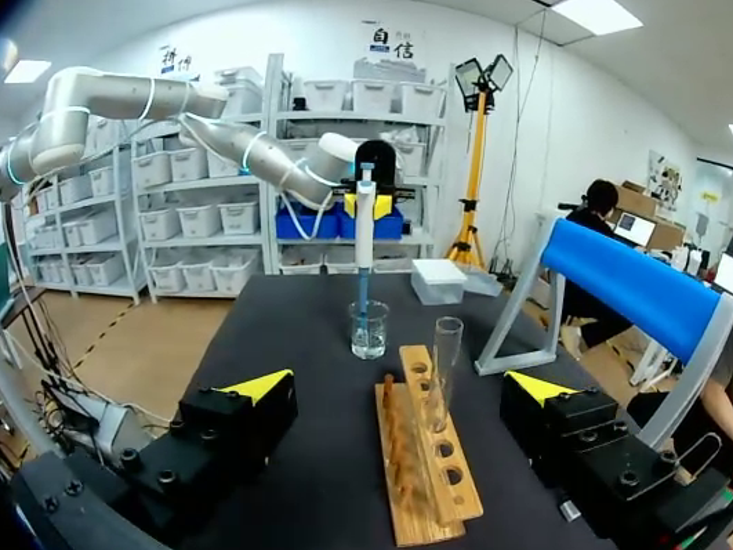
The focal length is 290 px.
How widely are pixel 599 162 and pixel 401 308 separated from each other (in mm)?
3344

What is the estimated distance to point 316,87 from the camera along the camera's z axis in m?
1.62

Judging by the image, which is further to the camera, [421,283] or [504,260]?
[504,260]

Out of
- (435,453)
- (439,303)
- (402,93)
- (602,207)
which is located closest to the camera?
(435,453)

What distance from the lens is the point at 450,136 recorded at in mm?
2190

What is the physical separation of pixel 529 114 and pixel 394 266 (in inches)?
77.29

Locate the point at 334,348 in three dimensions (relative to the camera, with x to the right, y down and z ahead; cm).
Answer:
(-5.8, 13.0, 50.4)

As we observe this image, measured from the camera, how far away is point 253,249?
2.22m

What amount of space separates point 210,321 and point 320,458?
191.2cm

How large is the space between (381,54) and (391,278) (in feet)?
6.95

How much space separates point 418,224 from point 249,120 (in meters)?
1.60

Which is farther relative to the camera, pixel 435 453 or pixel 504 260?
pixel 504 260

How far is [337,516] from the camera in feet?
0.74

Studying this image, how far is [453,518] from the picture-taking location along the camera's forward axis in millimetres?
158

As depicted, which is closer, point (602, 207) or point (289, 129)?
point (602, 207)

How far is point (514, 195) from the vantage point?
2444 mm

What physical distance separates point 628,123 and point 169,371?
507.4 cm

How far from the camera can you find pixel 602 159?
2.32 metres

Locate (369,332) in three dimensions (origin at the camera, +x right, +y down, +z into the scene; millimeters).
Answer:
(4, 90, 455)

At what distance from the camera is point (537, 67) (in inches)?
76.27

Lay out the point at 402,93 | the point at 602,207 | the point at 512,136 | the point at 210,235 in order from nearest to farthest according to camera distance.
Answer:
the point at 602,207, the point at 402,93, the point at 210,235, the point at 512,136

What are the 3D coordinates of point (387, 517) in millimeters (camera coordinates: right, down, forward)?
(12, 251, 224)

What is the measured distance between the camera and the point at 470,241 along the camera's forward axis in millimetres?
2074
